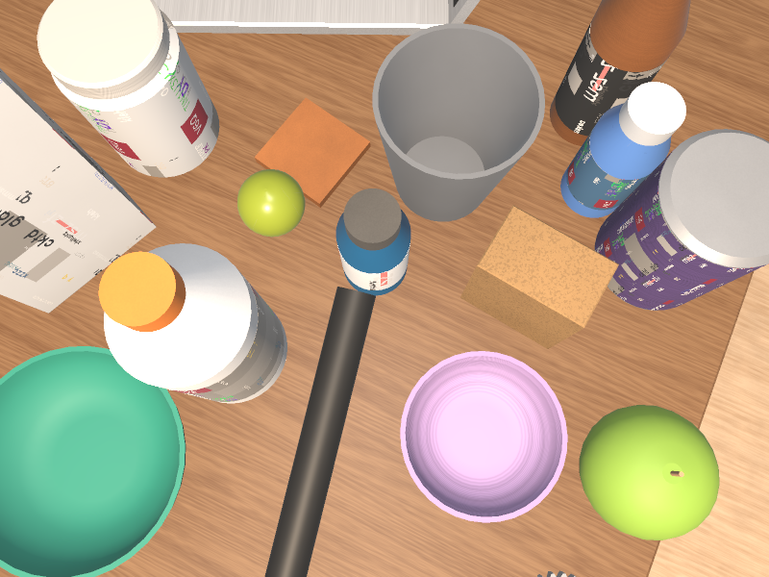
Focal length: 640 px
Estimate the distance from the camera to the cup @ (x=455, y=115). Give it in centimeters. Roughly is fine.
42 centimetres.
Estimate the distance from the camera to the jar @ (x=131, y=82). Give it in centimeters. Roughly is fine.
33 centimetres.
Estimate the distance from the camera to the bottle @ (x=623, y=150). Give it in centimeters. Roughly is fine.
35 centimetres.
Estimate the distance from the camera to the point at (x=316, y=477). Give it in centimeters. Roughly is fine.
34 centimetres.
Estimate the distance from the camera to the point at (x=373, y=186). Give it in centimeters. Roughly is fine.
44 centimetres.
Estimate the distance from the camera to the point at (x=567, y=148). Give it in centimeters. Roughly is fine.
44 centimetres.
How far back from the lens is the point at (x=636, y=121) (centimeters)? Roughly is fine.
33 centimetres.
